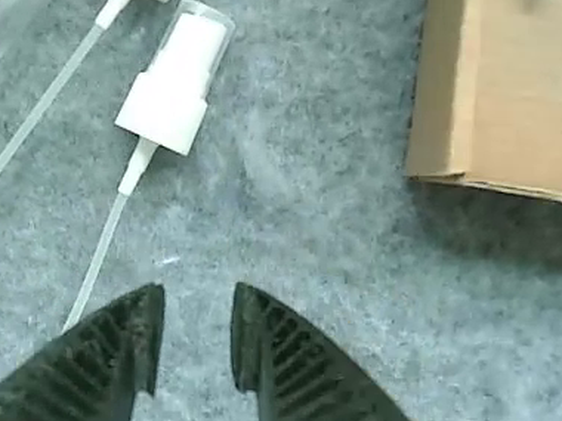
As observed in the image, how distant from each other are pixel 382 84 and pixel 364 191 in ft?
0.106

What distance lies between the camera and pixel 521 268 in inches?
8.17

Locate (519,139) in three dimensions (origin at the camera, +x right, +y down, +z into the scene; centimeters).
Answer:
(7.0, -2.1, 20.2)

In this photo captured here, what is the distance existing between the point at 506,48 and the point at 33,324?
0.538ft

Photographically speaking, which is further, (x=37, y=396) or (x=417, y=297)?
(x=417, y=297)

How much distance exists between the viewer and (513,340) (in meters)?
0.209

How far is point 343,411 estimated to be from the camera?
98mm

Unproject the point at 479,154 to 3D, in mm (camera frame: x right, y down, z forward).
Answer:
(58, -17, 202)

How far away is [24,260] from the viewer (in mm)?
199

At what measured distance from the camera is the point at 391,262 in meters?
0.205

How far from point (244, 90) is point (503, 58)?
7.6 centimetres

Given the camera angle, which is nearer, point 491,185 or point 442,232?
point 491,185

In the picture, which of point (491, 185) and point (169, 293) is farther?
point (169, 293)

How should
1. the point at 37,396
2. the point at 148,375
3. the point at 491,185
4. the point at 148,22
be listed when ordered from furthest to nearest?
the point at 148,22
the point at 491,185
the point at 148,375
the point at 37,396

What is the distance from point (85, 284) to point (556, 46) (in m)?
0.157

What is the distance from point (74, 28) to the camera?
0.196 metres

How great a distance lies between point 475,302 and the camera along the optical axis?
8.18 inches

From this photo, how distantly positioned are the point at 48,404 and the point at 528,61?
0.546 ft

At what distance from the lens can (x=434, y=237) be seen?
20.5 centimetres

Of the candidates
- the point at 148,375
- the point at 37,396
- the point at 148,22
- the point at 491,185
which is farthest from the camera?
the point at 148,22

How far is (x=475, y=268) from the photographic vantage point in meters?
0.207

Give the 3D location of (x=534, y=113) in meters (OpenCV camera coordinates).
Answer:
(0.074, -0.029, 0.202)

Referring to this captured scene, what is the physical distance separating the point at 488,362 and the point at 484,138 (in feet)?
0.221
